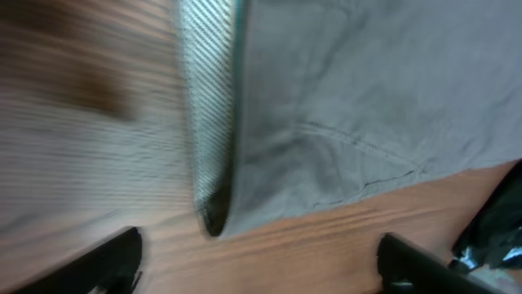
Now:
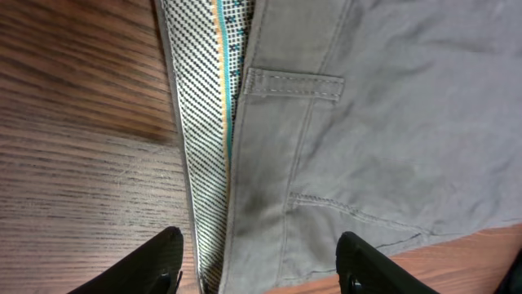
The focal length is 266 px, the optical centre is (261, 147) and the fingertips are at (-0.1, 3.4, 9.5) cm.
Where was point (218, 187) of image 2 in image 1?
[222, 105]
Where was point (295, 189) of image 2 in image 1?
[301, 115]
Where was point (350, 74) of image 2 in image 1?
out of view
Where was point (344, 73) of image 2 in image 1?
out of view
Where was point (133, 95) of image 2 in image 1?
out of view
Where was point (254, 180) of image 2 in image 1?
[259, 99]
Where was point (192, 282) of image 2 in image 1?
[186, 213]
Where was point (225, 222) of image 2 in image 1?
[232, 148]
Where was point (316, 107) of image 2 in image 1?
[330, 15]
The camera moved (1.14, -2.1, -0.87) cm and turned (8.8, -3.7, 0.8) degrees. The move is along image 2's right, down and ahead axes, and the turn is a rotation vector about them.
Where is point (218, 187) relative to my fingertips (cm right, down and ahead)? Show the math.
Match in image 1: (222, 105)
Lens distortion: small
Corrected for the turn = (222, 105) rotated by (-8.8, 3.7, -0.8) degrees = (240, 147)
Disparity in y = 147 - 187 = -40 px
Pixels from centre = 147 - 147 = 0 px
Depth = (focal length * move down - pixels from centre * move ahead) / disparity = (266 * (-2.1) - 0 * (-0.87)) / (-40) = (-558.6 - 0) / (-40) = -558.6 / (-40) = 14.0 cm
Right of the camera = (x - centre x) * depth / focal length = (218 - 261) * 14.0 / 266 = -2.3 cm
Down from the camera = (y - centre y) * depth / focal length = (187 - 147) * 14.0 / 266 = 2.1 cm
Offset = (right, down, depth) - fingertips = (-2.3, 2.1, 14.0) - (-0.1, 3.4, 9.5) = (-2.2, -1.3, 4.5) cm
Is that point where the fingertips would close? no
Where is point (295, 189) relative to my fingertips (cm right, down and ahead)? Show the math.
Match in image 1: (301, 115)
Lens distortion: small
Corrected for the turn = (301, 115) rotated by (-8.8, 3.7, -0.8) degrees = (318, 155)
Disparity in y = 155 - 189 = -34 px
Pixels from centre = 155 - 147 = 8 px
Depth = (focal length * move down - pixels from centre * move ahead) / disparity = (266 * (-2.1) - 8 * (-0.87)) / (-34) = (-558.6 - (-6.96)) / (-34) = -551.64 / (-34) = 16.2 cm
Right of the camera = (x - centre x) * depth / focal length = (295 - 261) * 16.2 / 266 = 2.1 cm
Down from the camera = (y - centre y) * depth / focal length = (189 - 147) * 16.2 / 266 = 2.6 cm
Offset = (right, down, depth) - fingertips = (2.1, 2.6, 16.2) - (-0.1, 3.4, 9.5) = (2.2, -0.8, 6.7) cm
Is that point where the fingertips would close? no
